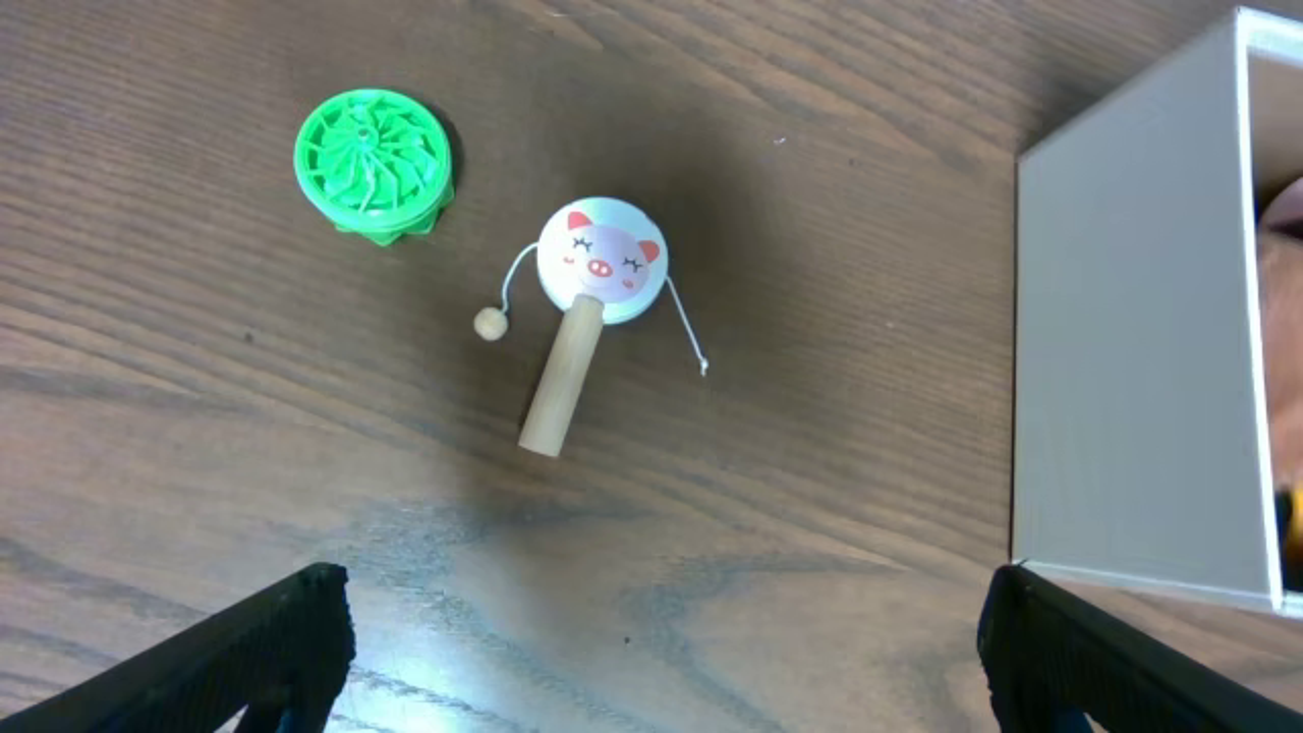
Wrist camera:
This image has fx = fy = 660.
Input: If a zoomed-in crop is centered on the green round toy and I want it on the pig-faced rattle drum instead, which way do I slide the crop, left or right?
[a] right
[b] left
Output: a
Input: If a robot used the pig-faced rattle drum's position as its estimate of where the green round toy is, which way would that estimate be off in the image, left or right?
[a] left
[b] right
Output: b
